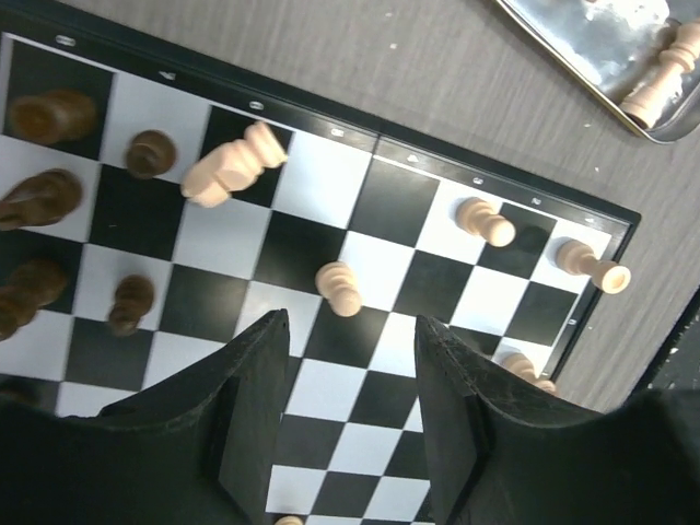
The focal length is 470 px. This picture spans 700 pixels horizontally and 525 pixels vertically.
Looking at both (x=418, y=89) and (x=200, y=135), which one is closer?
(x=200, y=135)

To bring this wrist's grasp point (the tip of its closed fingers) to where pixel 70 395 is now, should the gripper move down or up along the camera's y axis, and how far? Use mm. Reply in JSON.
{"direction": "down", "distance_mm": 37}

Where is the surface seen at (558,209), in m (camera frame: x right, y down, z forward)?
(0.097, -0.025, 0.217)

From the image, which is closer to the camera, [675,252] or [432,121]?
[432,121]

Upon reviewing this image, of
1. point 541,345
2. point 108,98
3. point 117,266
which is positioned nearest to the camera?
point 108,98

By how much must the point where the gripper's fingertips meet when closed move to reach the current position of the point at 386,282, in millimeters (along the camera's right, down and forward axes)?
(17, -10, 63)

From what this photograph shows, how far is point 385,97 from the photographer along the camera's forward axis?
7.81 inches

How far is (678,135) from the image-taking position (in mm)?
222

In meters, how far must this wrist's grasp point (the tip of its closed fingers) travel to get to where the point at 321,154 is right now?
0.072

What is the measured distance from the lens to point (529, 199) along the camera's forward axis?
8.36 inches

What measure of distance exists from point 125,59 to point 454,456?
16.0cm

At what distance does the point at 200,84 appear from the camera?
0.168 metres

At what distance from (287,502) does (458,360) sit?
0.189 metres

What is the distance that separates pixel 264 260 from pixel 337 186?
43 mm

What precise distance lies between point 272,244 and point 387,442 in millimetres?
125

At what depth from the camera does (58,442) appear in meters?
0.041

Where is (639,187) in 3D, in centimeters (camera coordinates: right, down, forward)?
(15.0, -3.9, 24.1)

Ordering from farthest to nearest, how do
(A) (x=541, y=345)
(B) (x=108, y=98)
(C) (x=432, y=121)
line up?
(A) (x=541, y=345) > (C) (x=432, y=121) > (B) (x=108, y=98)

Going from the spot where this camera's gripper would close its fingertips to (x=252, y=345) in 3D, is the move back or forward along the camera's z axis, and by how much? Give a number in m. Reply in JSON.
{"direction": "back", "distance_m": 0.039}

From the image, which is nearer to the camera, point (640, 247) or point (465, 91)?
point (465, 91)

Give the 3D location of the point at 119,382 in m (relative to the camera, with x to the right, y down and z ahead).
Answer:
(-0.098, 0.051, 0.203)

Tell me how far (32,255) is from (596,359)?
0.958 ft

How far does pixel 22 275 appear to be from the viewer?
0.168 metres

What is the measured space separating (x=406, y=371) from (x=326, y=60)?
5.73 inches

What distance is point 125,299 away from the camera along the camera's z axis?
177 mm

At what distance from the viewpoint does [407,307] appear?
0.718 feet

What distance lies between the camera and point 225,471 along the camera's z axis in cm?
7.9
